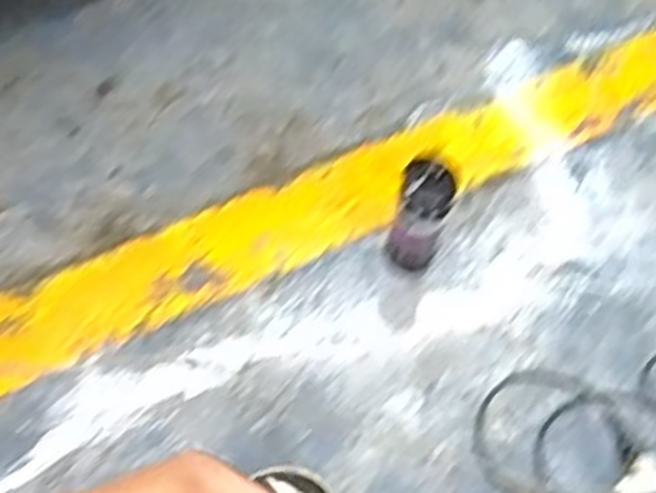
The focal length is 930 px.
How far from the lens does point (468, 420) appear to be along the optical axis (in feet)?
4.432

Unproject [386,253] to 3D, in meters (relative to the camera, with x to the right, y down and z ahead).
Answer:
(0.093, 0.012, 1.471)

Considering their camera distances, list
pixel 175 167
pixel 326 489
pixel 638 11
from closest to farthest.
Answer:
1. pixel 326 489
2. pixel 175 167
3. pixel 638 11

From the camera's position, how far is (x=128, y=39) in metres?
1.643

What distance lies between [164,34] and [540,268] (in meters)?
0.757

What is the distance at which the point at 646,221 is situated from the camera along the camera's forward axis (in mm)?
1517

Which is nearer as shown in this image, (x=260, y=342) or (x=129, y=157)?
(x=260, y=342)

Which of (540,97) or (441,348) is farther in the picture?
(540,97)

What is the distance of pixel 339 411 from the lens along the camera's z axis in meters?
1.351

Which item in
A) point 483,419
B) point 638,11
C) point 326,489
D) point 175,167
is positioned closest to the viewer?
point 326,489

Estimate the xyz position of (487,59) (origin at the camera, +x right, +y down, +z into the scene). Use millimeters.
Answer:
(280, -328, 1656)

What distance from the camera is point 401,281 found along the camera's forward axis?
57.32 inches

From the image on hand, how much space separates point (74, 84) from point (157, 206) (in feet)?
0.881

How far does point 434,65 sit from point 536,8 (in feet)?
0.784

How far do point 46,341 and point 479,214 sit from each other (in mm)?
701

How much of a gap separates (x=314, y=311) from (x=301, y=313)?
0.070 feet

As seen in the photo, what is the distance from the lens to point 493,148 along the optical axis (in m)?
1.575

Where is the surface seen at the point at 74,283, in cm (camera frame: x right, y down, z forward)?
(-38.5, 5.8, 143.8)

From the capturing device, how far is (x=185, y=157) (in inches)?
61.02

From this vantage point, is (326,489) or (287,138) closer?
(326,489)

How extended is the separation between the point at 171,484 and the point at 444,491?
94.0cm

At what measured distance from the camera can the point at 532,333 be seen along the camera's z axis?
142.0cm

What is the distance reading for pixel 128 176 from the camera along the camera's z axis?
153.2cm
